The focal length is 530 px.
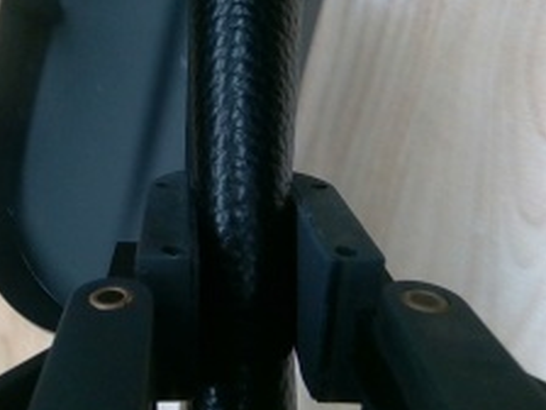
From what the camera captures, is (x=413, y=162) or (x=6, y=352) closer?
(x=413, y=162)

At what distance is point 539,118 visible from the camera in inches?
8.03

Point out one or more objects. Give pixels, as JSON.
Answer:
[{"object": "black textured cable", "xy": [244, 113]}]

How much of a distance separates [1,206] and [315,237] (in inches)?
9.13

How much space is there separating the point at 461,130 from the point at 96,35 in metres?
0.179

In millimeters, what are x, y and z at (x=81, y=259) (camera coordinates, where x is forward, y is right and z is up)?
(259, -97, -28)

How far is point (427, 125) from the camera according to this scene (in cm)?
21.5

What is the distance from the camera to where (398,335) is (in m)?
0.070

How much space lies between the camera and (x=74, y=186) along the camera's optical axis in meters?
0.261

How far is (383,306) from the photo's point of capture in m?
0.076

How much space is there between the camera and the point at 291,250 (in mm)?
96

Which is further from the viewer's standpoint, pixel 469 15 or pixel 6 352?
pixel 6 352

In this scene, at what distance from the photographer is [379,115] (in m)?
0.220

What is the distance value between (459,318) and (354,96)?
0.529ft

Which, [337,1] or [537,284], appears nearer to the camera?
[537,284]

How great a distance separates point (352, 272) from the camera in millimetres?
79

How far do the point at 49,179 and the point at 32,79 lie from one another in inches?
2.22

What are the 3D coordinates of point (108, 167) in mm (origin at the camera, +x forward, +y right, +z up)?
(256, -83, 19)
